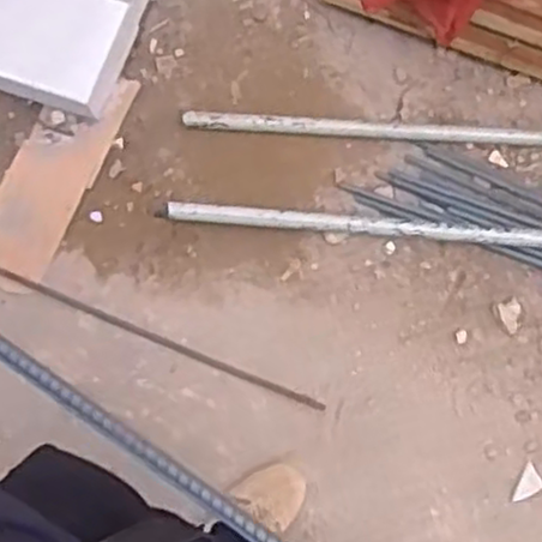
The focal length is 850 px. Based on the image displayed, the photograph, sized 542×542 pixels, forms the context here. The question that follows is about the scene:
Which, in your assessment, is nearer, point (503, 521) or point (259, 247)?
point (503, 521)

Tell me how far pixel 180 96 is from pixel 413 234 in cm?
51.3

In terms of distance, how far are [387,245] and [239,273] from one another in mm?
266

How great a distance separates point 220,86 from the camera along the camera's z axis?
5.222ft

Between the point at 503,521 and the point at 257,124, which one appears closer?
the point at 503,521

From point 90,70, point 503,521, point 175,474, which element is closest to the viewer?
point 175,474

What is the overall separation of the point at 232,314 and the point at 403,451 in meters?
0.363

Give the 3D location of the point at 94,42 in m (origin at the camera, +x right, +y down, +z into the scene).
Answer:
(-0.320, -0.414, 1.507)

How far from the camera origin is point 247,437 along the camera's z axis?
1.394m

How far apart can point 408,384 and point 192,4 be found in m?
0.828

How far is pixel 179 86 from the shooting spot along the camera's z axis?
1.587 meters

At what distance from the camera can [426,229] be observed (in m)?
1.433

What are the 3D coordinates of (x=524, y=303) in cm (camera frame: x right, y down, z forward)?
(43.3, 5.4, 144.5)

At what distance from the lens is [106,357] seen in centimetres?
144.9

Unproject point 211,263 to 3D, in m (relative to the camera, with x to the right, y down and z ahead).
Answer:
(-0.104, -0.016, 1.502)

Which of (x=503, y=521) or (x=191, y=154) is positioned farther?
(x=191, y=154)

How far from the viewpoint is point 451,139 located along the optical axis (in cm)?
151.1

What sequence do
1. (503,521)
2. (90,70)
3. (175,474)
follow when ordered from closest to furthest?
(175,474), (503,521), (90,70)

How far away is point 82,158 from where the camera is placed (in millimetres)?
1578

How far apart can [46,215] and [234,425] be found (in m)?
0.521

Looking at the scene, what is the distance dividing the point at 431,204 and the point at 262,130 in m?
0.334

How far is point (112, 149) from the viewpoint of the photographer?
1.574 metres

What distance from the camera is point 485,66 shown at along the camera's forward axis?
5.086 feet
